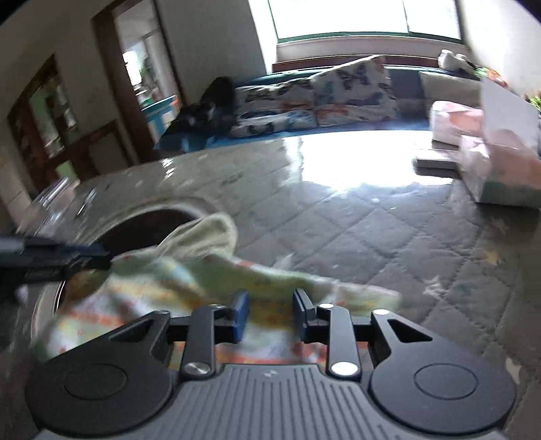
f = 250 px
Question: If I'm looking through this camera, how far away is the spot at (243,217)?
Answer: around 28.0 cm

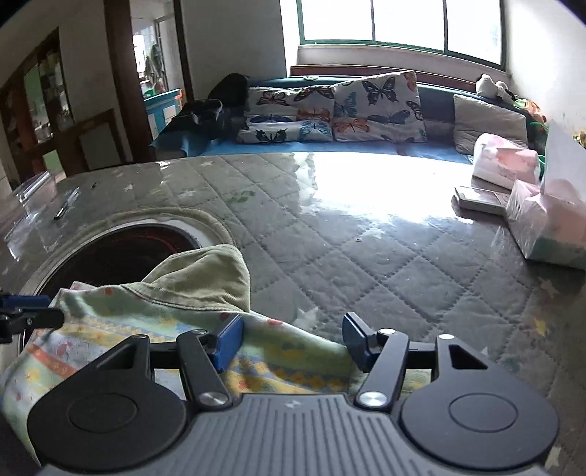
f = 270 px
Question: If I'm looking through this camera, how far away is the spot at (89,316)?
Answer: around 16.7 cm

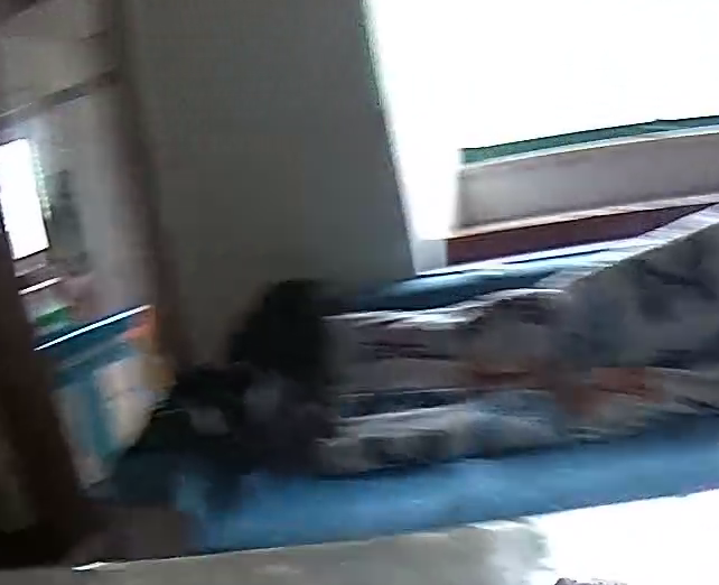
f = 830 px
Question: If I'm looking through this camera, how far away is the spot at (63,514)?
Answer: around 282.2 cm

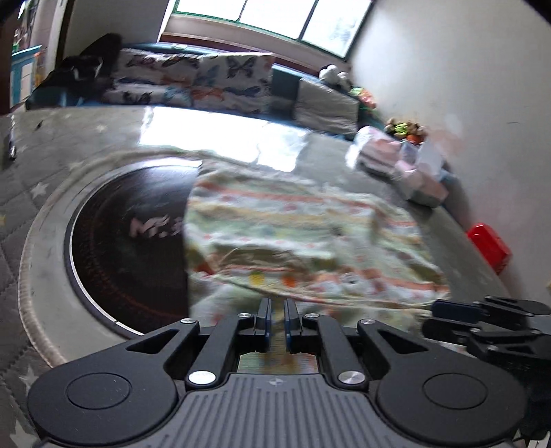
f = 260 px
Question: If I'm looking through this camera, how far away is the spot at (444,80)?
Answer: around 145.2 cm

